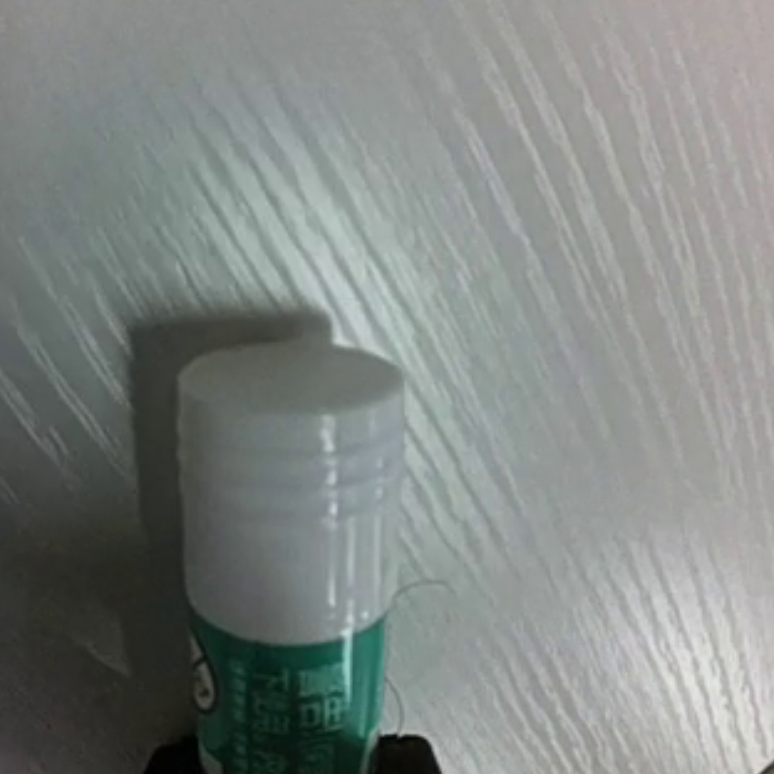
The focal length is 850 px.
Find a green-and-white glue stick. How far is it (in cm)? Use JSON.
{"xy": [291, 427], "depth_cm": 6.3}
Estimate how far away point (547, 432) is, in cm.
9.2
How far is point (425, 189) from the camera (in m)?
0.08
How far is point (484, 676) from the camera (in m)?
0.10
